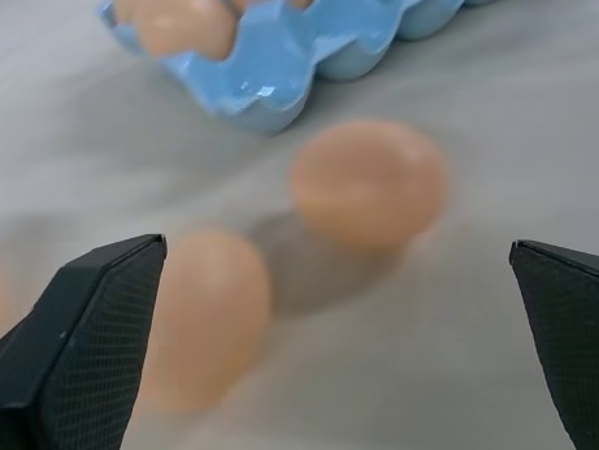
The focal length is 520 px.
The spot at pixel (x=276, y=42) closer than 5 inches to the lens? No.
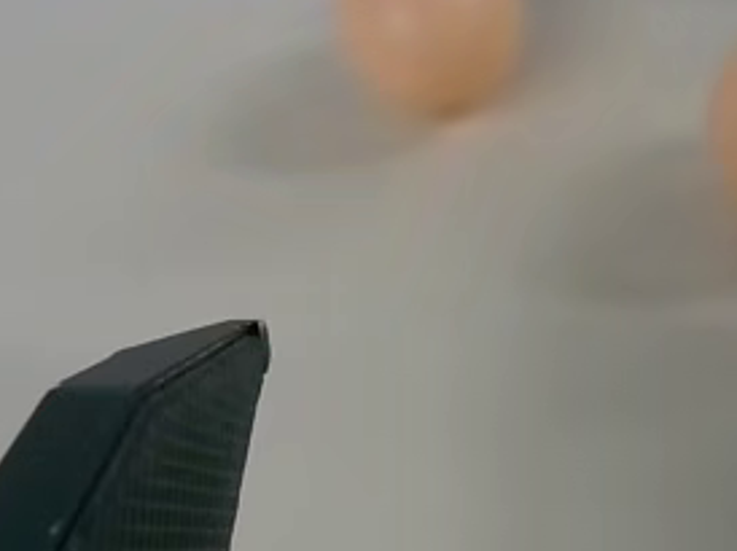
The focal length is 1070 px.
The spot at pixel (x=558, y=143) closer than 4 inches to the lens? No.
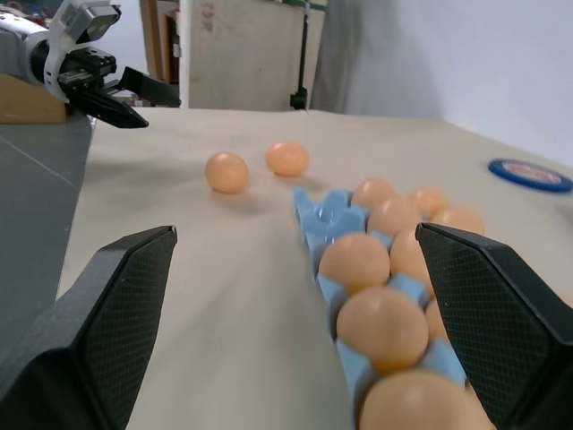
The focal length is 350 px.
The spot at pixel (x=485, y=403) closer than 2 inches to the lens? No.
